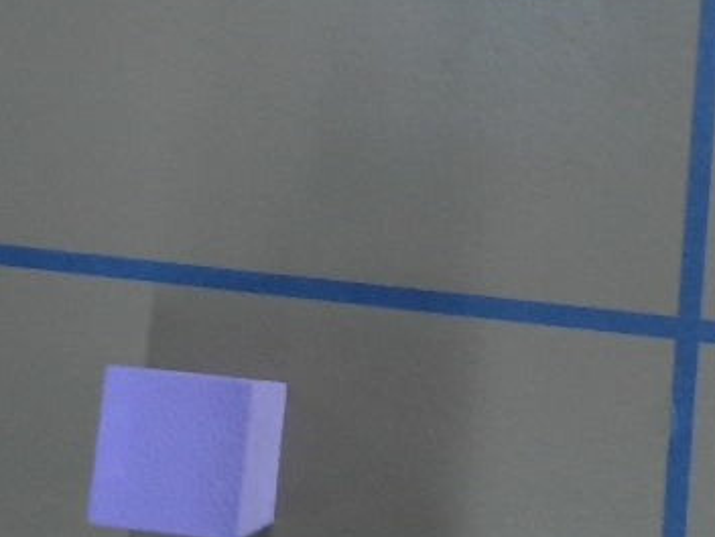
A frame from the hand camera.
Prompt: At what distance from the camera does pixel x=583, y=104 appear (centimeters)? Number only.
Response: 42.3

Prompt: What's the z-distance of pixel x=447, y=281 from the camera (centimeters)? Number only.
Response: 42.2

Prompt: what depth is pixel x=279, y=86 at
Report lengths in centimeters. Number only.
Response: 44.2

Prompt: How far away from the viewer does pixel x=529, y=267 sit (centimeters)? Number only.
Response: 41.8

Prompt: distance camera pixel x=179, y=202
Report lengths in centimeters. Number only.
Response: 44.2

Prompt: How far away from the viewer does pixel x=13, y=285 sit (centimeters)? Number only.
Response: 44.8

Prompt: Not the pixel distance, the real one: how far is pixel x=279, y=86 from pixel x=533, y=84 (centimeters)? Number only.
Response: 11.8

